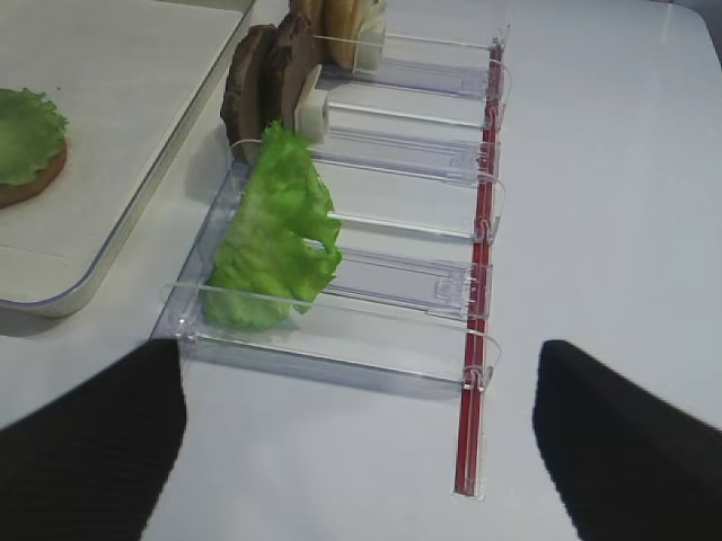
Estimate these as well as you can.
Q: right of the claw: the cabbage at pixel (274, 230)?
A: No
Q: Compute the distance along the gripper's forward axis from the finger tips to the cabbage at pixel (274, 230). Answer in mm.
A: 176 millimeters
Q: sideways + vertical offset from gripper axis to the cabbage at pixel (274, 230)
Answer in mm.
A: Left 46 millimeters, down 21 millimeters
